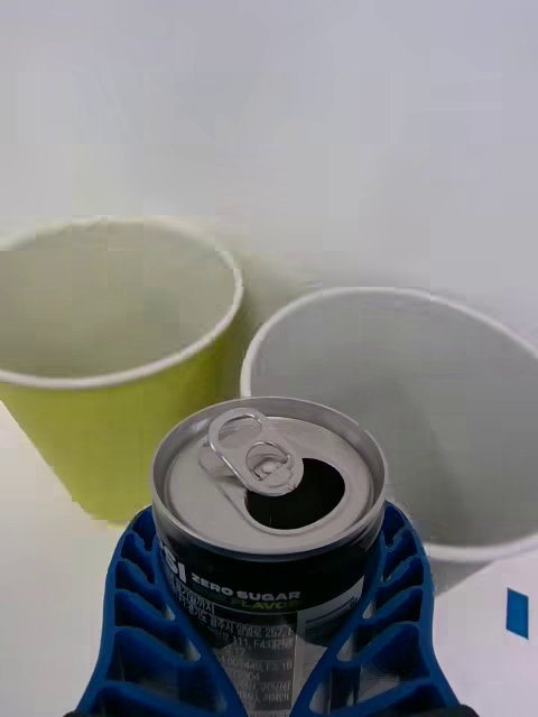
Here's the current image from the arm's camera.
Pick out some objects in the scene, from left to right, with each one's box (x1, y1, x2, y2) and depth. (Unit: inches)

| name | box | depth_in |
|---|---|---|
| green paper cup | [0, 218, 243, 521] | 17.7 |
| white paper cup | [241, 288, 538, 592] | 14.2 |
| blue tape piece | [507, 588, 529, 640] | 15.6 |

